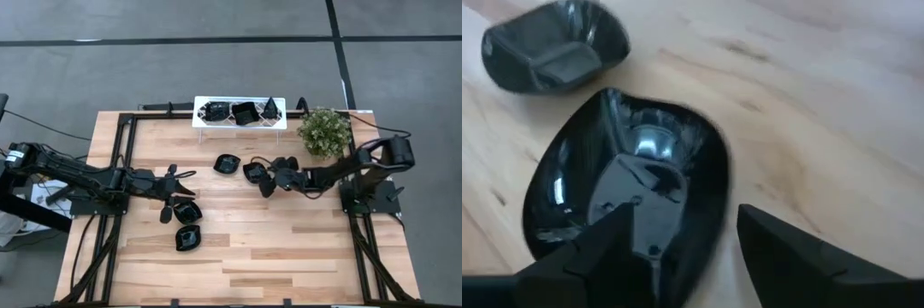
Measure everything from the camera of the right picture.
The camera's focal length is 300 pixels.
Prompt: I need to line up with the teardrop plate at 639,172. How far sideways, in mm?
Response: 19mm left

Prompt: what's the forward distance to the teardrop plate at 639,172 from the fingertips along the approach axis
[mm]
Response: 29mm

